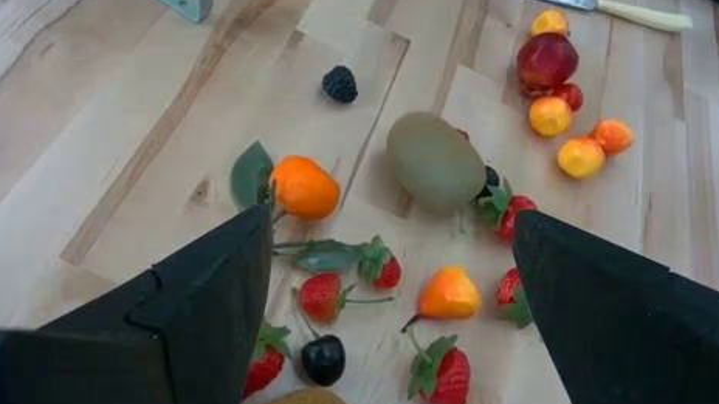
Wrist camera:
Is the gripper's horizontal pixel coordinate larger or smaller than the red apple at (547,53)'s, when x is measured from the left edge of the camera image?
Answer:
Smaller.
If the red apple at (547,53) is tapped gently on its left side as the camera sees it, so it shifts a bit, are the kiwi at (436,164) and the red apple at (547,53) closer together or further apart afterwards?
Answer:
Further apart.
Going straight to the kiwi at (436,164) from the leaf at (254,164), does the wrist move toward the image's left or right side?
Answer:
Right.
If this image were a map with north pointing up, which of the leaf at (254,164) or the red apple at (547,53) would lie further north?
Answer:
The red apple.
